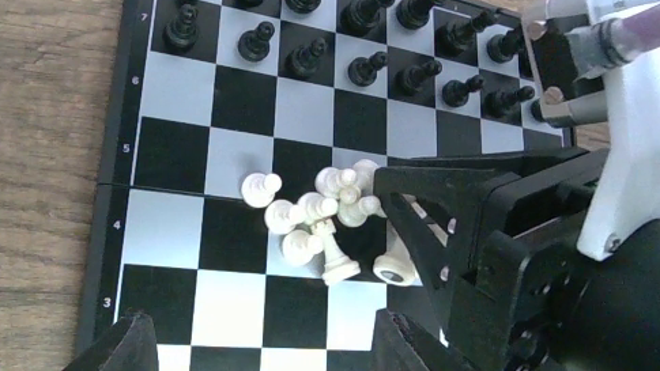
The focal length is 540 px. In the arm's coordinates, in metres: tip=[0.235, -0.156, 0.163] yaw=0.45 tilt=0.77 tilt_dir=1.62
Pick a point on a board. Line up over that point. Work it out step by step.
Board: at (264, 345)
Spot straight below the gripper: (147, 317)
Error right in the picture ≈ 0.052 m
Error up in the picture ≈ -0.013 m
Picture right, in the arm's axes = (cos(yaw), sin(yaw)) = (cos(0.45), sin(0.45)) = (0.900, 0.435)
Picture up, in the arm's axes = (-sin(yaw), cos(yaw)) = (-0.435, 0.900)
Move = error right * picture right + error up * picture up = 0.052 * (0.900, 0.435) + (-0.013) * (-0.435, 0.900) = (0.052, 0.011) m
Goal = tip + move = (0.235, -0.156) + (0.052, 0.011) = (0.287, -0.145) m
Length of the move = sqrt(0.052^2 + 0.011^2) = 0.053 m
Lined up to begin with (within 0.02 m)? 0.053 >= 0.02, so no
